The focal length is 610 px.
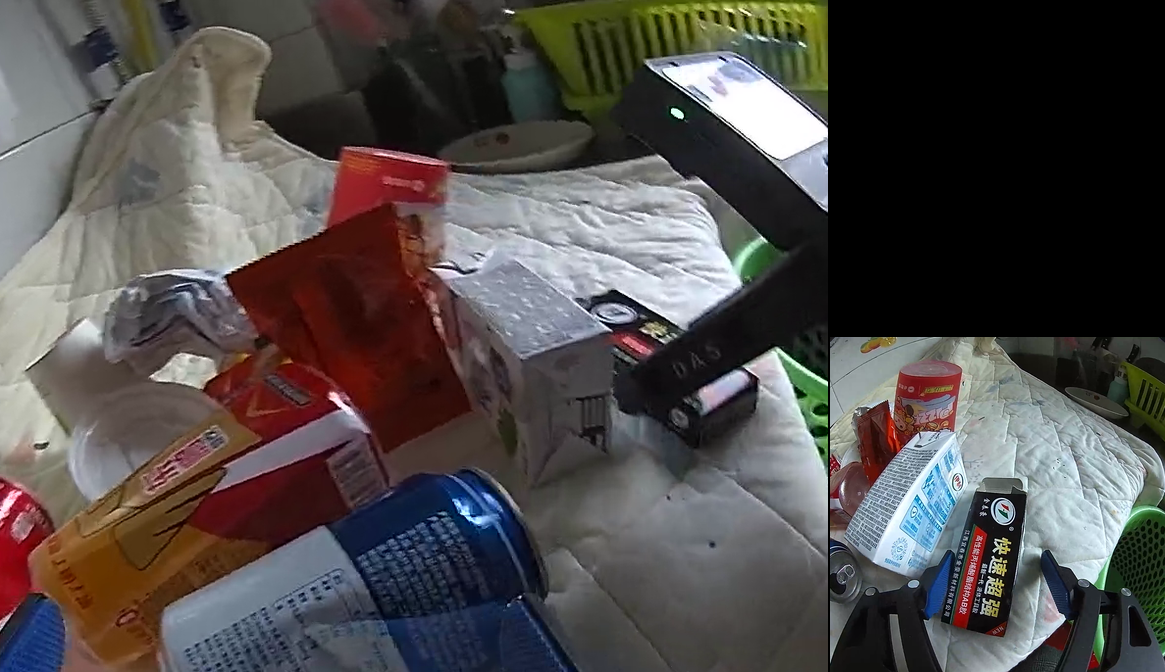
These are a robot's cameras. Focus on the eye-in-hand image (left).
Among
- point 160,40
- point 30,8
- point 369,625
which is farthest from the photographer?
point 160,40

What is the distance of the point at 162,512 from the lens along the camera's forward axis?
0.649 feet

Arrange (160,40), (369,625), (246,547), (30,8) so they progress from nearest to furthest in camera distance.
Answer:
(369,625) < (246,547) < (30,8) < (160,40)

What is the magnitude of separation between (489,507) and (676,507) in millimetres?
101

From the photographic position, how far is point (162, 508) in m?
0.199

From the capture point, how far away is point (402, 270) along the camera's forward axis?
0.936ft

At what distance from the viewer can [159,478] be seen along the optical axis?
21.2 cm

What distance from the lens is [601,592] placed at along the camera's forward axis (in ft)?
0.650

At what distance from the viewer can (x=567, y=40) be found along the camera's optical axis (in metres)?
0.631

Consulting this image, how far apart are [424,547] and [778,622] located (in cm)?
13.3

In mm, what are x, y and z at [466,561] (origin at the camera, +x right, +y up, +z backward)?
(16, -61, -158)

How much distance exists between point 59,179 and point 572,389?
0.501 m

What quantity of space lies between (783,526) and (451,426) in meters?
0.167

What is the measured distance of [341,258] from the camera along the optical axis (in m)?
0.280

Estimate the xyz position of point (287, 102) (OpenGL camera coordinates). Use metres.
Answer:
(-0.167, 0.344, -0.821)

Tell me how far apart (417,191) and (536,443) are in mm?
133

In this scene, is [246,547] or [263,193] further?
[263,193]

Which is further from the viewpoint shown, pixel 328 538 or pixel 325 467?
pixel 325 467

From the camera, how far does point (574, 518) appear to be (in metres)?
0.231

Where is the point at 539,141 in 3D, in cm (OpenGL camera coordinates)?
(16.3, 24.3, -71.9)

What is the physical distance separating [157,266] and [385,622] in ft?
1.336

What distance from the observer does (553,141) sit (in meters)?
0.705

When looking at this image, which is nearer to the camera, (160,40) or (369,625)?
(369,625)
